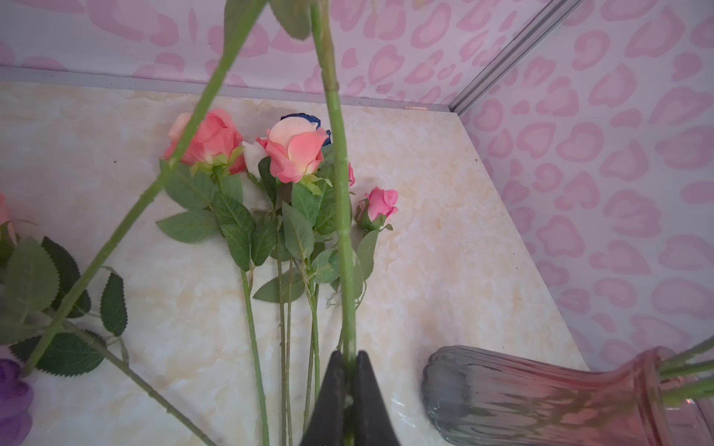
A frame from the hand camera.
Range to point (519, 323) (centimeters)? approximately 45.3 cm
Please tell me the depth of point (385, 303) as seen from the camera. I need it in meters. approximately 0.340 m
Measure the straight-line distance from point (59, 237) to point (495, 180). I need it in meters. approximately 0.767 m
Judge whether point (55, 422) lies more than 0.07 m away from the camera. yep
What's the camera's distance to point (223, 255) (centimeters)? approximately 27.1 cm
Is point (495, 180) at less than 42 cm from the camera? nope
